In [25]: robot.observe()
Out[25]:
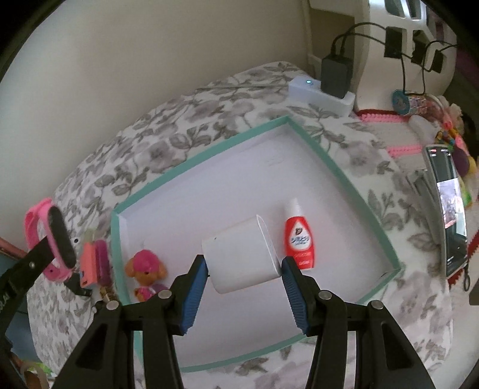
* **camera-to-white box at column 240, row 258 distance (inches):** 4.2
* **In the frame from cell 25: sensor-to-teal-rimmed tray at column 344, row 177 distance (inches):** 6.6
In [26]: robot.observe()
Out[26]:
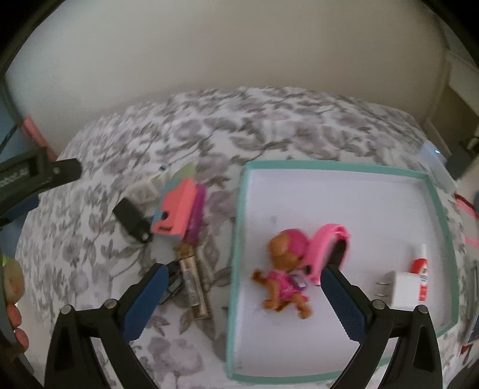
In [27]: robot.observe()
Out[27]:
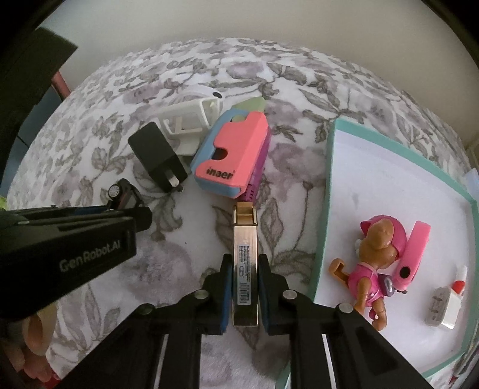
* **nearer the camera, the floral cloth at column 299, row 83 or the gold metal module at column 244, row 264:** gold metal module
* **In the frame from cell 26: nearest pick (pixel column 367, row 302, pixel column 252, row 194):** pixel column 367, row 302
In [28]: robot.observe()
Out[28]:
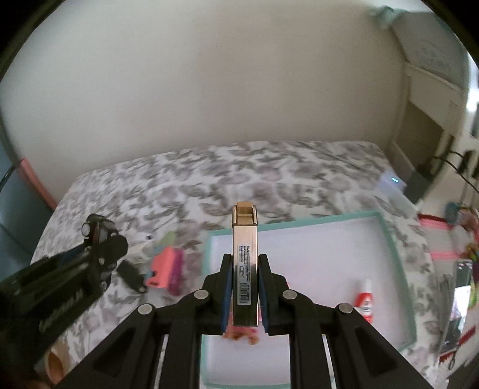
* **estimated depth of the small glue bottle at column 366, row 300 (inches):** 7.0
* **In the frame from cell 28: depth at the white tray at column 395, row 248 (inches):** 8.0
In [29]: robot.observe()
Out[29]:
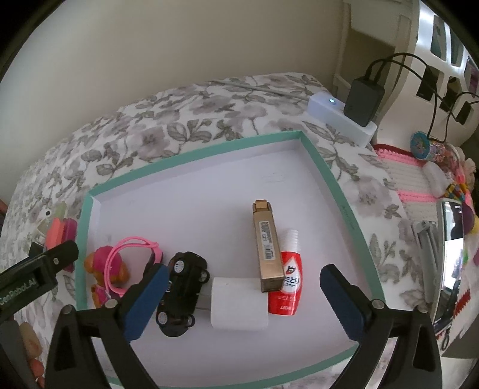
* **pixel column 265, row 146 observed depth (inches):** 8.0
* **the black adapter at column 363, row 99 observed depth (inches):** 6.6
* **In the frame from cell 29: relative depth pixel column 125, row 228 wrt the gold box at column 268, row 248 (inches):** 2.0
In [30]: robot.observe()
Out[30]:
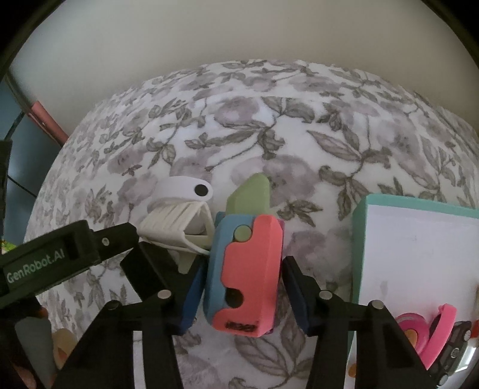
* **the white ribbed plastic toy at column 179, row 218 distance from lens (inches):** 4.1
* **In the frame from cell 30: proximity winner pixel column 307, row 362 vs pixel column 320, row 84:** pixel column 307, row 362
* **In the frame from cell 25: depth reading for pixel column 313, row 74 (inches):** 15.7
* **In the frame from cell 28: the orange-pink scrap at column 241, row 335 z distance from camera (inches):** 7.7
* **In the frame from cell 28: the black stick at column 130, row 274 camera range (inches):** 9.6
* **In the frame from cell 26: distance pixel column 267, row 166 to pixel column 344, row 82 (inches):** 14.5
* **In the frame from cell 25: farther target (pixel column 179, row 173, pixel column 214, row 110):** pixel column 214, row 110
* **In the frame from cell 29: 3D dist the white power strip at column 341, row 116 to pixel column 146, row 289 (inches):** 11.6
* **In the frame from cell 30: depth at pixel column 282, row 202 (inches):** 5.8
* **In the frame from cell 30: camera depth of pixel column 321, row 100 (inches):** 7.4
